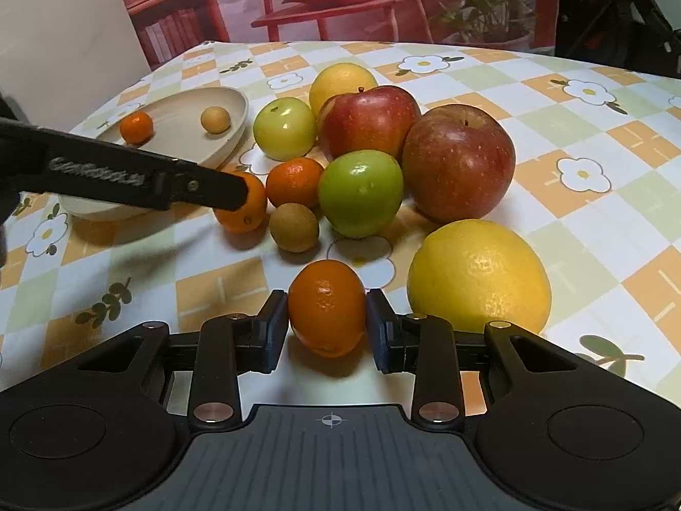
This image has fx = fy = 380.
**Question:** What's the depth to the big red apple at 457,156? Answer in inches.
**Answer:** Looks like 6.8 inches.

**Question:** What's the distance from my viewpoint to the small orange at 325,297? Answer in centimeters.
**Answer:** Roughly 13.1 centimeters from the viewpoint.

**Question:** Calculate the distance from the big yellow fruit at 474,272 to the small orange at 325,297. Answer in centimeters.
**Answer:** Straight line: 5.3 centimeters.

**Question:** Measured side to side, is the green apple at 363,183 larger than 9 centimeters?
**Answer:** nope

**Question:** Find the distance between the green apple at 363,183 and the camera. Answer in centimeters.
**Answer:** About 19.2 centimeters.

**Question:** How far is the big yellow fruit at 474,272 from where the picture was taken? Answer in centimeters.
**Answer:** Somewhere near 12.8 centimeters.

